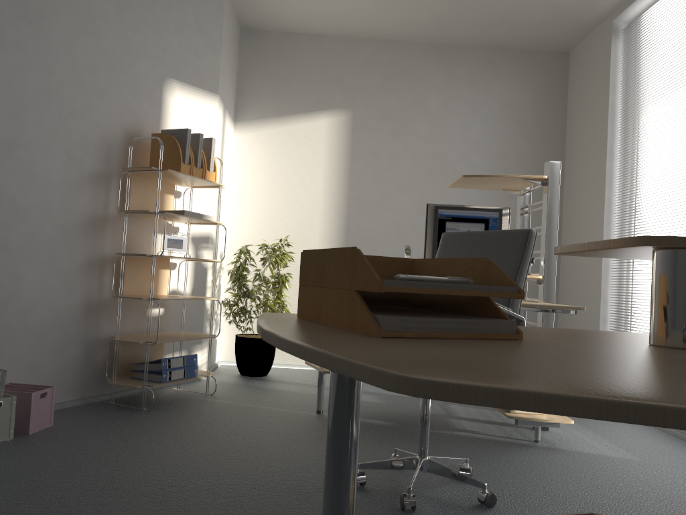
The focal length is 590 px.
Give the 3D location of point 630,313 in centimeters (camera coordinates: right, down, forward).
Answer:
(215, 42, 444)

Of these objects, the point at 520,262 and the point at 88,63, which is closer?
the point at 520,262

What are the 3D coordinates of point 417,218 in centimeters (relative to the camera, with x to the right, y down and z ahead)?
(67, -35, 532)

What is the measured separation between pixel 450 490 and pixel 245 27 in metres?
4.38

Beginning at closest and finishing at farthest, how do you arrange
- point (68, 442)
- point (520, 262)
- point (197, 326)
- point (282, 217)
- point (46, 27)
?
1. point (520, 262)
2. point (68, 442)
3. point (46, 27)
4. point (197, 326)
5. point (282, 217)

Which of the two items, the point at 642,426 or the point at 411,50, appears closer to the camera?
the point at 642,426

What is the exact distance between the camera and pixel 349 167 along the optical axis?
532cm

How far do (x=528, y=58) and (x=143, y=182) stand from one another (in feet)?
12.0

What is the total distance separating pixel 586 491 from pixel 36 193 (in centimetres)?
299

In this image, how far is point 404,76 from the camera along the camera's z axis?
536 centimetres

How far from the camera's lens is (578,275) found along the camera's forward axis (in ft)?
16.3

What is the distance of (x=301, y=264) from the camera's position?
1.01 metres

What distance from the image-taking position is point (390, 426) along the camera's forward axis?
330 cm

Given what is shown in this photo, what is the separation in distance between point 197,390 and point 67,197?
152 centimetres

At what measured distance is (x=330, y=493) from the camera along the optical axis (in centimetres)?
74

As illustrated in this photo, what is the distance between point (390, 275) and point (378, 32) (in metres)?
4.62

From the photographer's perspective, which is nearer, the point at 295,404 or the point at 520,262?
the point at 520,262

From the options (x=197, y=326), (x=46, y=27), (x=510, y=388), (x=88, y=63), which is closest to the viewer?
(x=510, y=388)

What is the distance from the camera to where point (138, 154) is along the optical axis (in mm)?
3769

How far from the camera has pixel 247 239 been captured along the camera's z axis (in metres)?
5.26

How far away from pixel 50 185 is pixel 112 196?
435 millimetres

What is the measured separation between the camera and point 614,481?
256 centimetres

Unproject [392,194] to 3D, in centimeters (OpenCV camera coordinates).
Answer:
(44, -56, 532)
